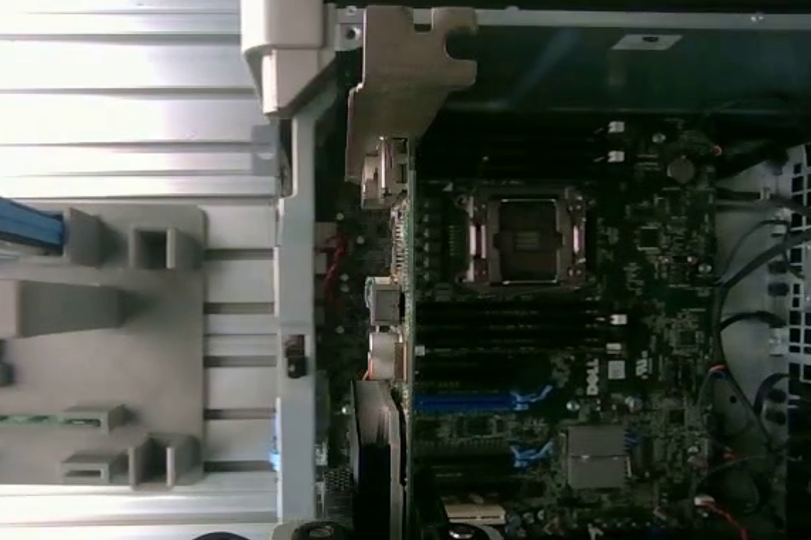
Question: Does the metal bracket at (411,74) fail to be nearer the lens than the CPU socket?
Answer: no

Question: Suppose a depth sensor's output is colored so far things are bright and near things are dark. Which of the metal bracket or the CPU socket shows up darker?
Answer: the metal bracket

